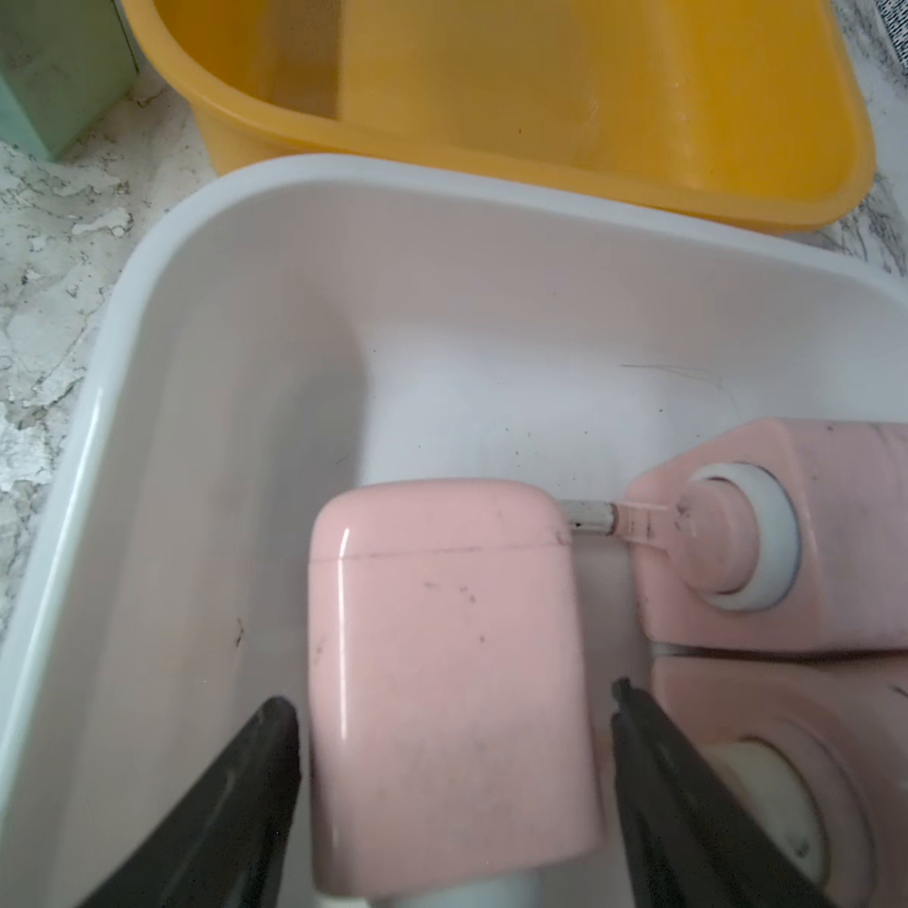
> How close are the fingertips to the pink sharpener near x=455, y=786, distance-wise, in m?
0.011
